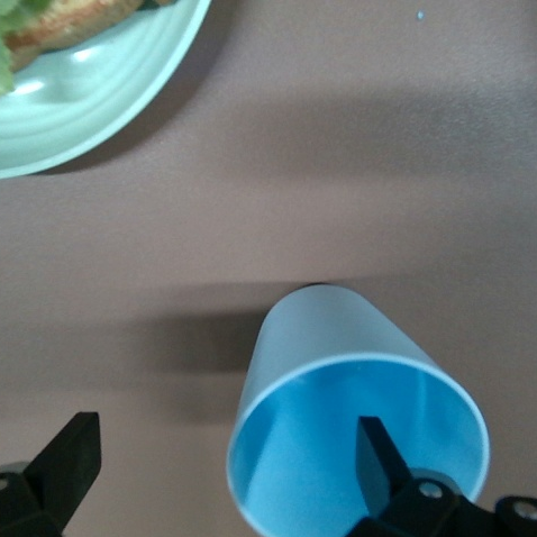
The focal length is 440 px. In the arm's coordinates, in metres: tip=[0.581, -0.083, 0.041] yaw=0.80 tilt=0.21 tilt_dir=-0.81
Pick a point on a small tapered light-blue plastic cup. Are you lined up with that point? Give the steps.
Small tapered light-blue plastic cup: pixel (289, 460)
Where the gripper would land: (235, 370)
Offset right in the picture ≈ 0.023 m
Offset up in the picture ≈ -0.011 m
Picture right, in the arm's axes = (cos(yaw), sin(yaw)) = (cos(0.80), sin(0.80)) = (0.697, 0.717)
Picture up, in the arm's axes = (-sin(yaw), cos(yaw)) = (-0.717, 0.697)
Move = offset right * picture right + offset up * picture up = 0.023 * (0.697, 0.717) + (-0.011) * (-0.717, 0.697) = (0.024, 0.009) m
Target = tip + move = (0.581, -0.083) + (0.024, 0.009) = (0.605, -0.074) m
Length of the move = sqrt(0.024^2 + 0.009^2) = 0.026 m
Lined up (within 0.02 m)? 0.026 >= 0.02, so no
